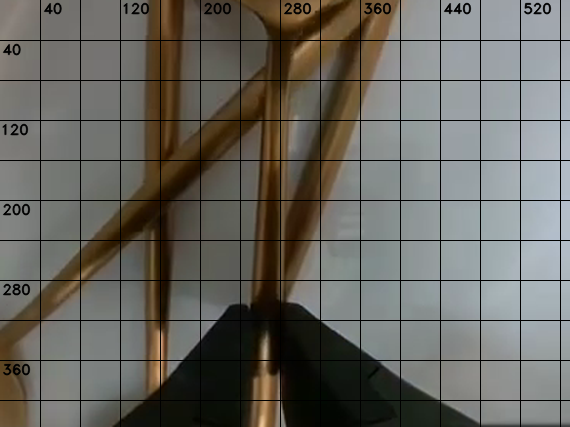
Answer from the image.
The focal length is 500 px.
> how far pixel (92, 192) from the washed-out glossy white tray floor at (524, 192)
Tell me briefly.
Looks like 102 mm.
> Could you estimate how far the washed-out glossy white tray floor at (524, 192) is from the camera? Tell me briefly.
128 mm, roughly.
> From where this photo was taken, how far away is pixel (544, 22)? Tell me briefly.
Approximately 118 mm.
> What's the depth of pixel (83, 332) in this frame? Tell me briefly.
Close to 117 mm.
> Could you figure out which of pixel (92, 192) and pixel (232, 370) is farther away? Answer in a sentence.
I'd go with pixel (92, 192).
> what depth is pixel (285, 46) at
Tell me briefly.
Estimated at 101 mm.
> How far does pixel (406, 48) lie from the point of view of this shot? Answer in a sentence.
Its depth is about 114 mm.
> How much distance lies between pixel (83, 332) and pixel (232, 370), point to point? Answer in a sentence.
The distance is about 63 mm.
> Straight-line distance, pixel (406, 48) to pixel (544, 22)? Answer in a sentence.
I'd say 31 mm.
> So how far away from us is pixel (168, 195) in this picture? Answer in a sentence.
It's roughly 110 mm from the lens.
